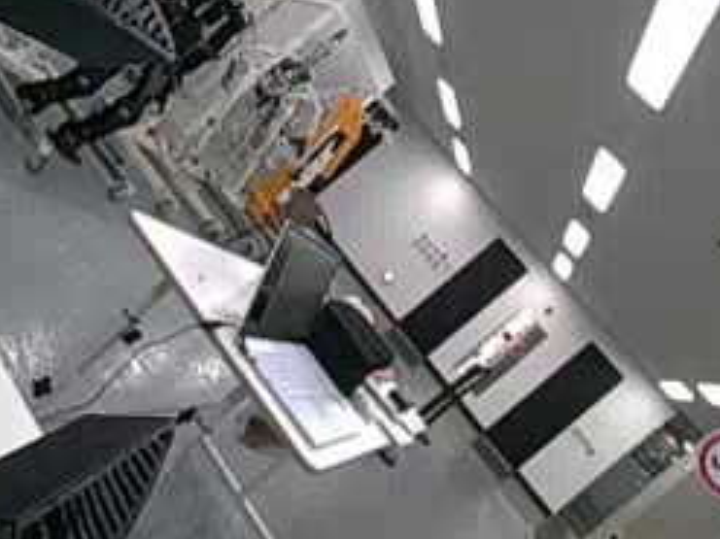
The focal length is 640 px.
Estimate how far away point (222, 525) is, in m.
2.064
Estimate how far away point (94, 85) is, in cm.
305.0
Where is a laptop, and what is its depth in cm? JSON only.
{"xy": [304, 260], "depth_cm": 129.7}
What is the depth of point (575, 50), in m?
4.099
